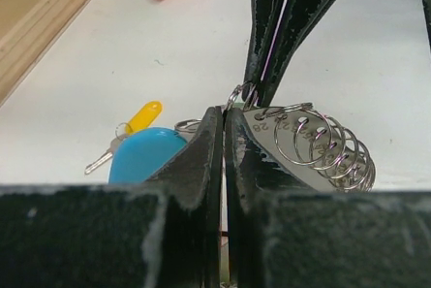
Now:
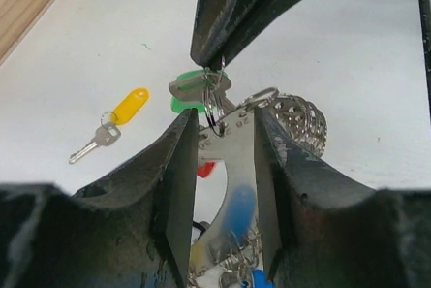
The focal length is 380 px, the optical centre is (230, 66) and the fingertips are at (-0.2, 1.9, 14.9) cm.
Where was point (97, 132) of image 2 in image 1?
[112, 143]
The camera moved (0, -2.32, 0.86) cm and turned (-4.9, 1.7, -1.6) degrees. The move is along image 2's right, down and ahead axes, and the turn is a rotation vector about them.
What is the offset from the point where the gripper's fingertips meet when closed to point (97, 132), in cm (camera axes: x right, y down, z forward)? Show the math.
Match in image 1: (112, 143)
Lens distortion: small
Without the rotation = (112, 143) rotated by (4.9, -1.7, 1.6) degrees = (100, 107)
Disparity in y = 107 − 132 = -25 px
Pixels from centre = 107 − 66 = 41 px
Depth = (focal length × move down − pixels from centre × move ahead) ÷ disparity = (380 × (-2.32) − 41 × 0.86) ÷ (-25) = (-881.6 − 35.26) ÷ (-25) = -916.86 ÷ (-25) = 36.7 cm
Right of the camera ≈ -13.0 cm
Down from the camera ≈ 6.4 cm
From the fingertips = (right, down, depth) − fingertips = (-13.0, 6.4, 36.7) − (-0.2, 1.9, 14.9) = (-12.8, 4.5, 21.8) cm
Is that point where the fingertips would close? no
